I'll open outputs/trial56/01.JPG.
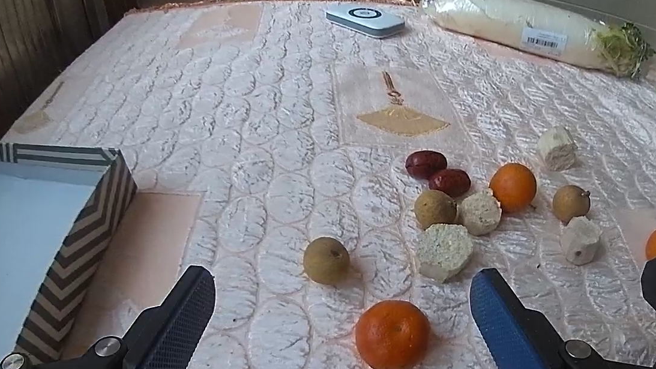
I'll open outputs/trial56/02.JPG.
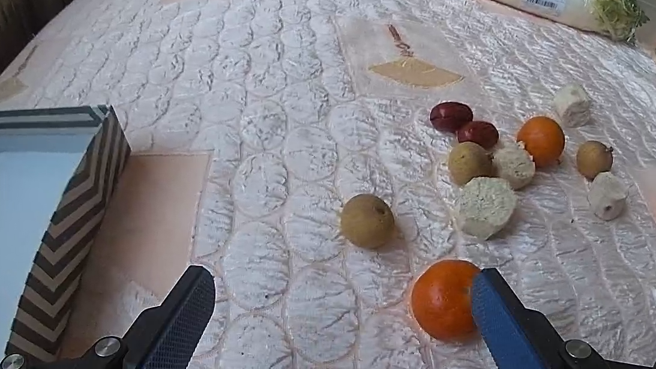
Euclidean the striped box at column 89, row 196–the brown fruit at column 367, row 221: 0.136 meters
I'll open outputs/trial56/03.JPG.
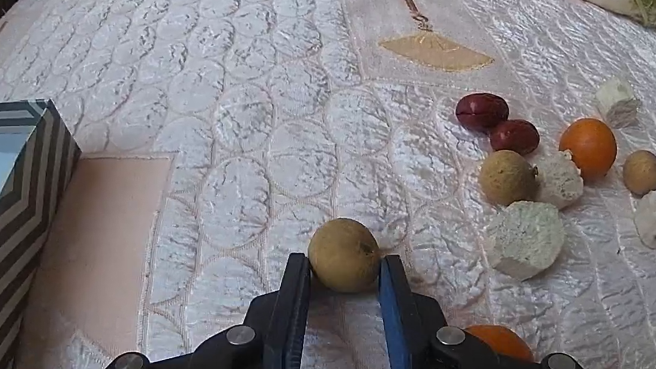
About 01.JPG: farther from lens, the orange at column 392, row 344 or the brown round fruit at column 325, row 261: the brown round fruit
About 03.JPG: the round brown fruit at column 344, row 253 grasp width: 0.024 meters
